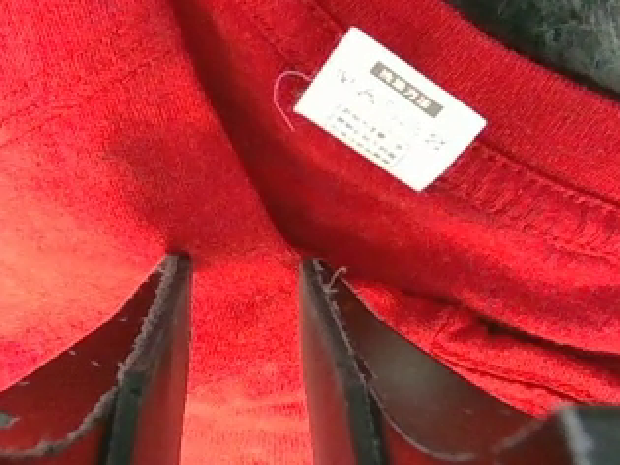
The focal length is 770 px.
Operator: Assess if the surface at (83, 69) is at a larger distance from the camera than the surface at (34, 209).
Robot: No
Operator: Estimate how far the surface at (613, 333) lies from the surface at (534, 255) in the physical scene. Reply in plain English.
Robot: Best guess: 2.2 centimeters.
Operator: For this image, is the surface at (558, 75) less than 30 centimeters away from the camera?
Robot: Yes
